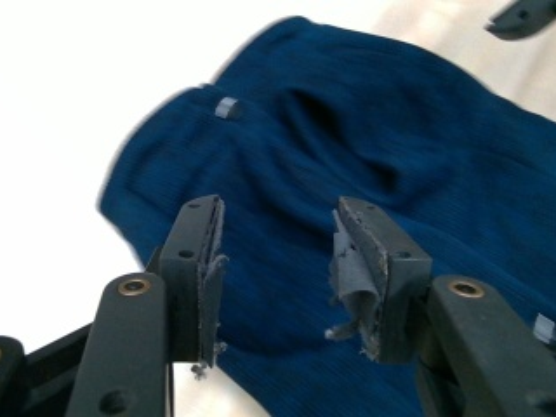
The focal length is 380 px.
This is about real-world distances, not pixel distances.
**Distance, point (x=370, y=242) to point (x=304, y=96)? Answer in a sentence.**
The straight-line distance between point (x=370, y=242) and point (x=304, y=96) is 14.7 cm.

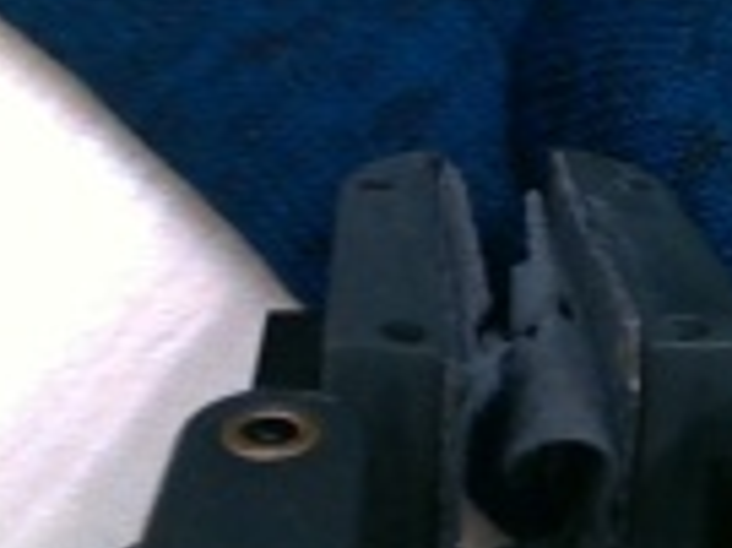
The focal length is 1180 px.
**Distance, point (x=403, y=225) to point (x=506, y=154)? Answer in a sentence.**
The straight-line distance between point (x=403, y=225) and point (x=506, y=154) is 2.1 cm.

